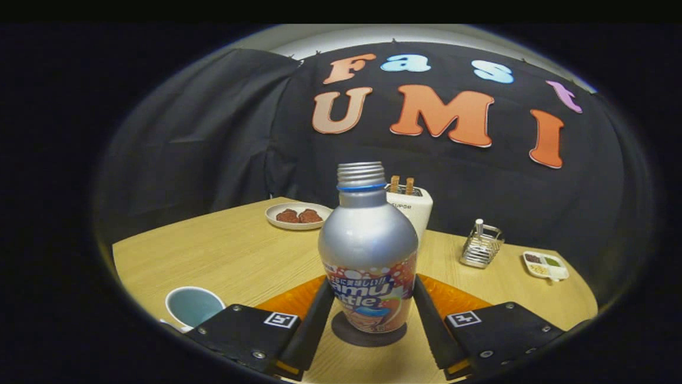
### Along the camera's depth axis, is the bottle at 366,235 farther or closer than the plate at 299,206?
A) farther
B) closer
B)

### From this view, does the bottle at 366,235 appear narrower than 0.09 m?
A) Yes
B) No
A)

